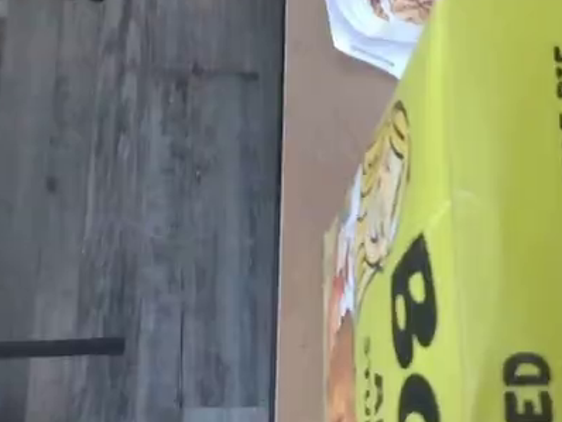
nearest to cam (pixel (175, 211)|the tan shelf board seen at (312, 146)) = the tan shelf board seen at (312, 146)
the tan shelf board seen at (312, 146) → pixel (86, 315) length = 76 centimeters
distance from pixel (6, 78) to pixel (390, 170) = 101 centimeters
